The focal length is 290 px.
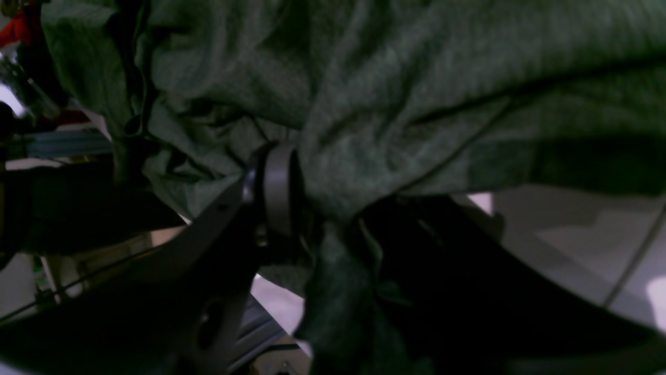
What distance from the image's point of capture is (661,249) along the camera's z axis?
60 mm

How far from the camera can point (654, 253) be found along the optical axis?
6.1cm

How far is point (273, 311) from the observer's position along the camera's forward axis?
188 millimetres

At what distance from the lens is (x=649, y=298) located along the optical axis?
6.4 centimetres

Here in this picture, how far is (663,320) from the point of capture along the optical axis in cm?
6.3

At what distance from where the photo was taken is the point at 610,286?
0.068 metres
